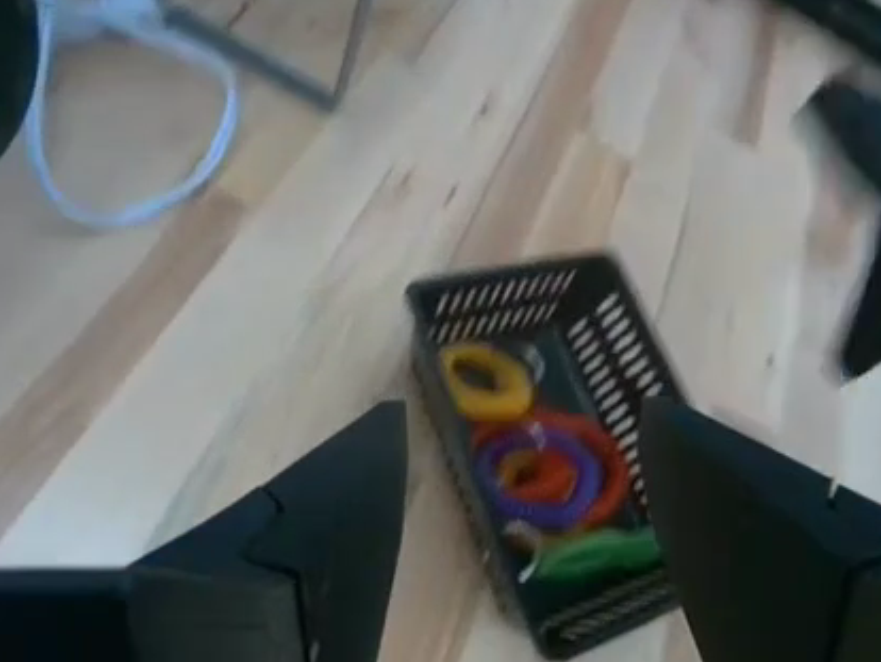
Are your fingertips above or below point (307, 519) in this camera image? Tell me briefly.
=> The fingertips appear above point (307, 519) in the camera image.
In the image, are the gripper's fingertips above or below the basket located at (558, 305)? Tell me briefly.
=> The gripper's fingertips appear below the basket located at (558, 305) in the image.
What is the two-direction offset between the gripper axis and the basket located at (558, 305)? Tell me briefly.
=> It's 1.3 inches right and 2.5 inches down.
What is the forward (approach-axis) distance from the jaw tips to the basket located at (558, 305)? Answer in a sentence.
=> The remaining forward travel before the fingers are even with the basket is 9.2 inches.
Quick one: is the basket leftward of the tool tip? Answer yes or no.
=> No
